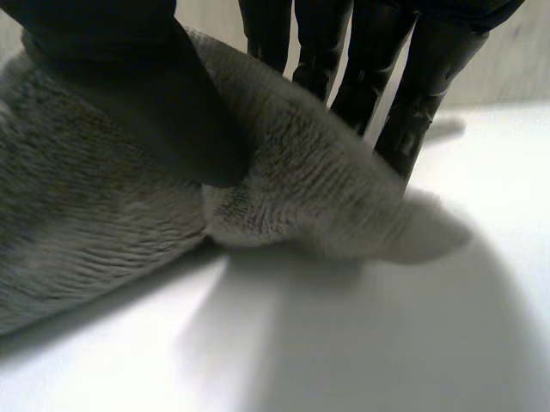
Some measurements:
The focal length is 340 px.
Question: Find the depth of pixel (441, 135).
Answer: 47.9cm

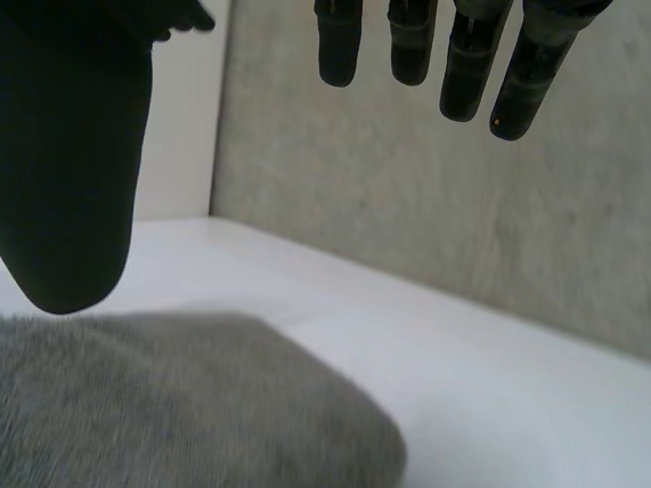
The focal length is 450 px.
Question: Find the depth of pixel (499, 230).
Answer: 62.4cm

